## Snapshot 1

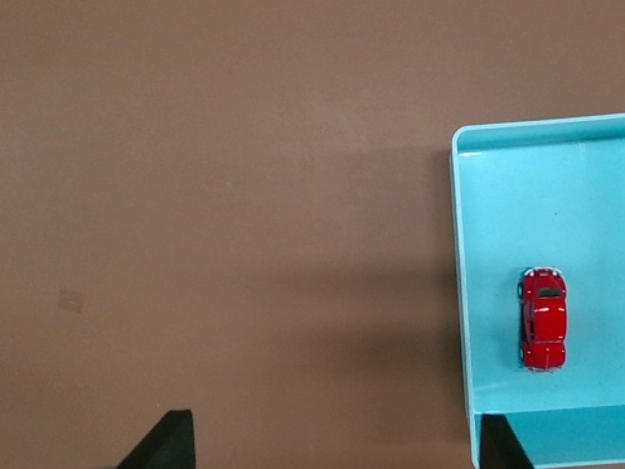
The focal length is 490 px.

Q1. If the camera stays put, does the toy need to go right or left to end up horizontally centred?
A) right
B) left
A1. B

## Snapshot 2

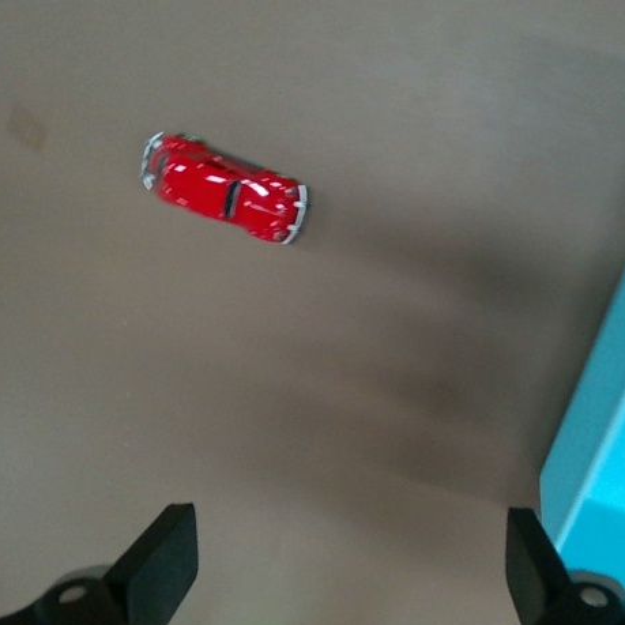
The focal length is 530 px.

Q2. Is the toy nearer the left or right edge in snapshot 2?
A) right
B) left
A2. B

